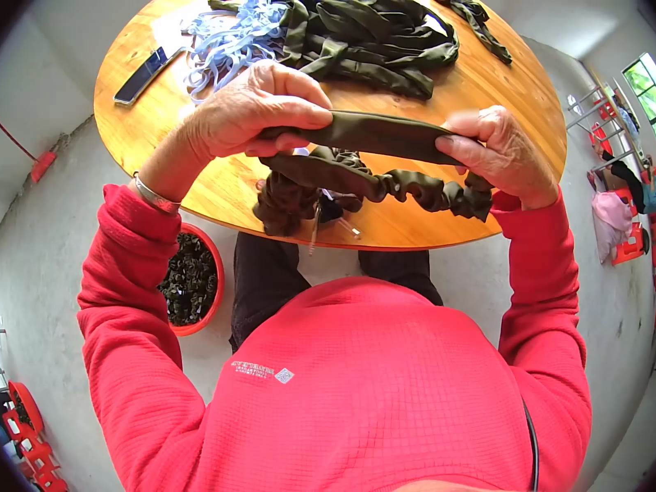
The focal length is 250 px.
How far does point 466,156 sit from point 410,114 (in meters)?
0.233

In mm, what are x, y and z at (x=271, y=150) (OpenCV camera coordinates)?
(-44, -73, 182)

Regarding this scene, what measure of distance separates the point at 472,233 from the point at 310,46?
407 mm

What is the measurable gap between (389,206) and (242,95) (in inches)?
8.79

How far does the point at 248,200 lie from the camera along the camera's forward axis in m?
0.299

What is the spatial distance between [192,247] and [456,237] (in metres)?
0.870

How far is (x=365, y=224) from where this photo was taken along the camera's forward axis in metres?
0.307

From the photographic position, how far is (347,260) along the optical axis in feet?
3.300

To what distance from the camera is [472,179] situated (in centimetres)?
21.8

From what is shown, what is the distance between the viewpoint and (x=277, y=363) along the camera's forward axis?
7.54 inches

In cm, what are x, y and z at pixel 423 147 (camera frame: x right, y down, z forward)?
(7.4, -7.7, 17.8)

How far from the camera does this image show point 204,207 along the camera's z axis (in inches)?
11.46

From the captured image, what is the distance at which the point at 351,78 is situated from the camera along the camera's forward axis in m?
0.339

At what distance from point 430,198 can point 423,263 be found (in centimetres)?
41.1

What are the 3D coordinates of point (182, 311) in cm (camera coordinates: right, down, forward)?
(-53.5, 23.9, 79.2)

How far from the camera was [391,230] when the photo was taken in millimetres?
308

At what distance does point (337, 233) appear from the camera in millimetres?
306
